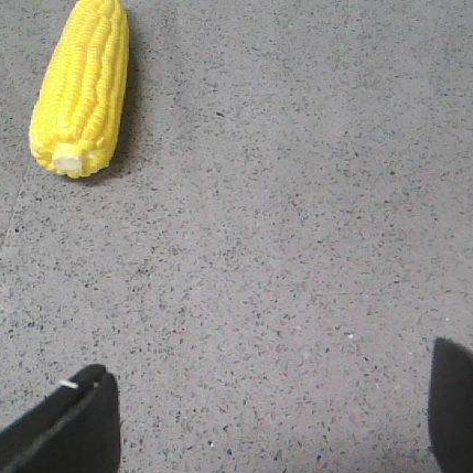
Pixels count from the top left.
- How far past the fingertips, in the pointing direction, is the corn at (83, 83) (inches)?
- approximately 9.8 inches
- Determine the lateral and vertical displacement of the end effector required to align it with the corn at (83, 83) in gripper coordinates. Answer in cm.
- 11.6 centimeters left; 5.0 centimeters up
